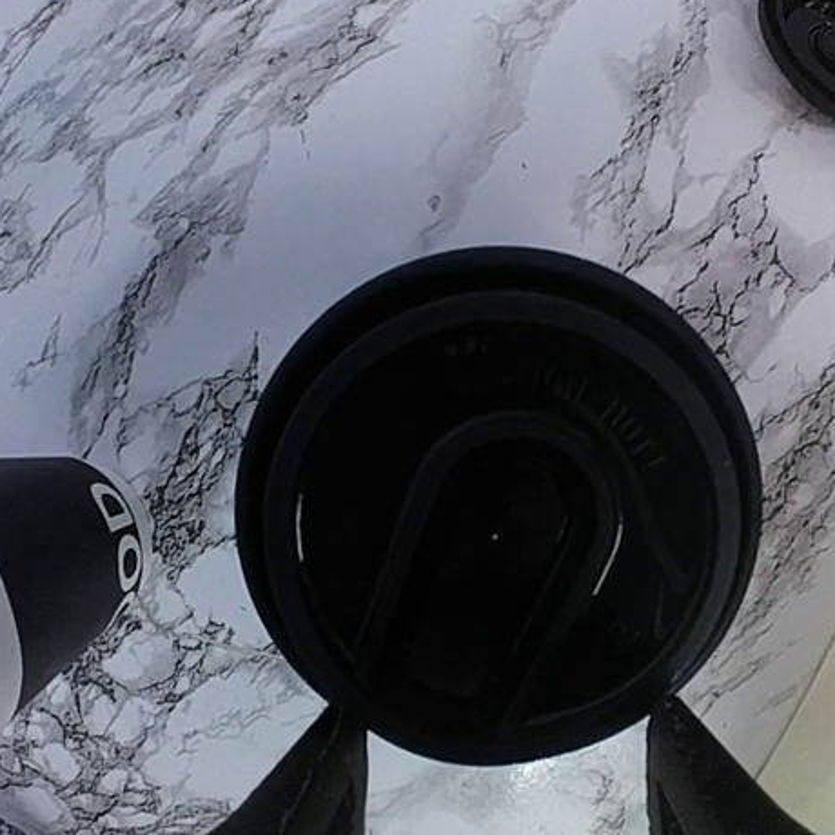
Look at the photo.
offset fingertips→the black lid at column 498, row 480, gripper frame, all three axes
1 millimeter left, 41 millimeters up and 15 millimeters forward in the hand's frame.
